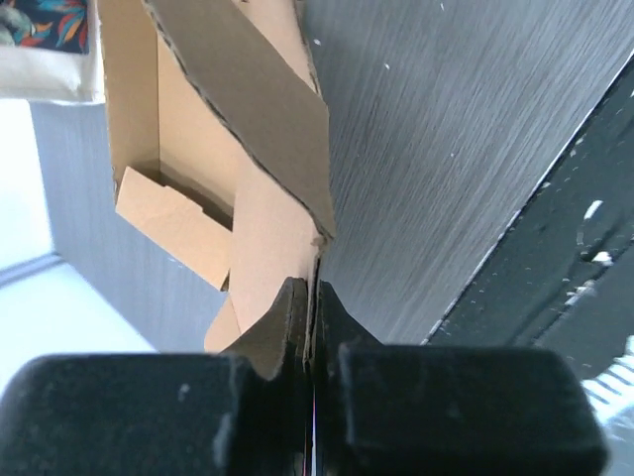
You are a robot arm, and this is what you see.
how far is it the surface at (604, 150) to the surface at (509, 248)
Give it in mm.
82 millimeters.
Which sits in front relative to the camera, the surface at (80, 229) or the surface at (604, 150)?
The surface at (604, 150).
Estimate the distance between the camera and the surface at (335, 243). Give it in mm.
362 millimeters.
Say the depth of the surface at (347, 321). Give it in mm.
98 millimeters.
